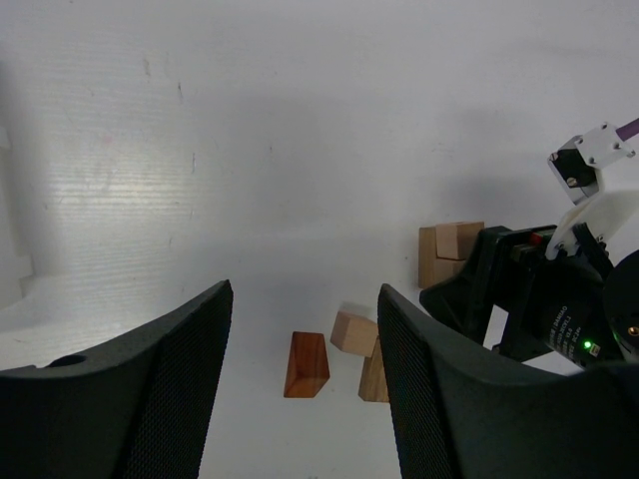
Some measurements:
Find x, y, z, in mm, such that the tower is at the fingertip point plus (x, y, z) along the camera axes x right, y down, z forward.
(121, -6, 191)
